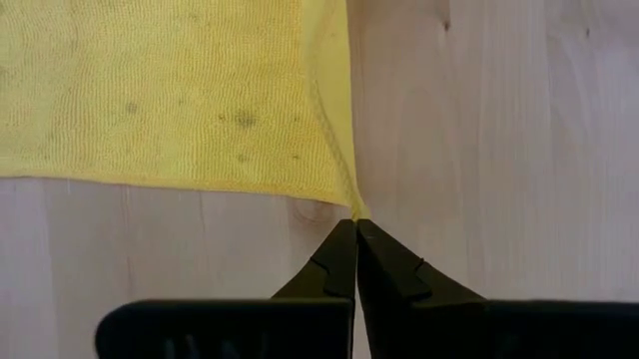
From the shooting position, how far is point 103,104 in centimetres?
17.7

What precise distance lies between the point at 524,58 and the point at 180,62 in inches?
7.15

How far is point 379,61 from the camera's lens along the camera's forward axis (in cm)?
17.0

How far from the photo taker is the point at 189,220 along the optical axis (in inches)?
7.06

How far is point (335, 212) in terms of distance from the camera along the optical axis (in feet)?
0.569

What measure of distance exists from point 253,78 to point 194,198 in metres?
0.074

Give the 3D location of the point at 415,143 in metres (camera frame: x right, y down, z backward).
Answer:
(0.049, -0.021, -0.170)

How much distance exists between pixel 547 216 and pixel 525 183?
21 millimetres

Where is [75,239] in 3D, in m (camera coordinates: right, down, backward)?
(-0.142, 0.033, -0.184)

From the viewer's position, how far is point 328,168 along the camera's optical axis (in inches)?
6.74

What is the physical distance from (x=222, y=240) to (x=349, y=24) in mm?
136

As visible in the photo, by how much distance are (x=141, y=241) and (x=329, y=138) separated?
0.398 ft

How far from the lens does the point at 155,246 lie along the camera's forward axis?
18.1cm

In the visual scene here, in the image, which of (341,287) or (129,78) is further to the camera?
(129,78)

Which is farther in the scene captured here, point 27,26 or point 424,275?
point 27,26

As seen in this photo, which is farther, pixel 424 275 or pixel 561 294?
pixel 561 294

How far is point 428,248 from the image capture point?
17.1cm

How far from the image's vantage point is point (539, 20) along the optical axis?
164 mm

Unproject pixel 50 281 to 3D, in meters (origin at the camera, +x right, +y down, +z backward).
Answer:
(-0.158, 0.058, -0.186)

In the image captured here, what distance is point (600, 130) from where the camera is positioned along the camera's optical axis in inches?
6.43

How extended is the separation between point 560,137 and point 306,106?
5.22 inches
